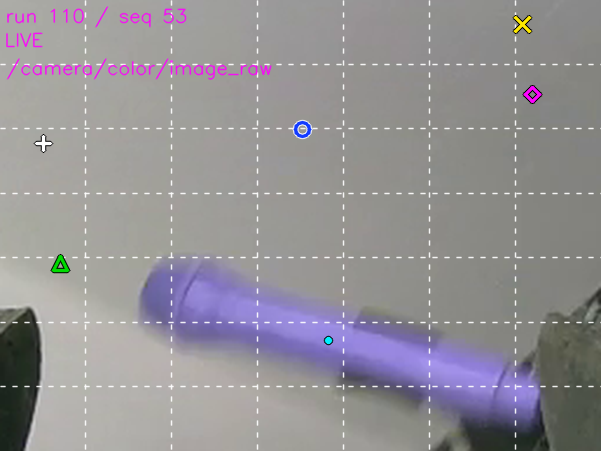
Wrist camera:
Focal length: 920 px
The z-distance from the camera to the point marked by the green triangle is 30.2 inches.
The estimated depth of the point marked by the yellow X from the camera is 28.2 inches.
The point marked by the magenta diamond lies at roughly 29.5 inches from the camera.
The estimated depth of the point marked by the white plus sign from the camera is 27.9 inches.
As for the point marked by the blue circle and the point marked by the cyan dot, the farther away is the point marked by the blue circle.
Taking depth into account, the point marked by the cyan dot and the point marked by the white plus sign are 12.9 inches apart.
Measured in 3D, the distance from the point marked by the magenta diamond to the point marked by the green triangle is 16.3 inches.
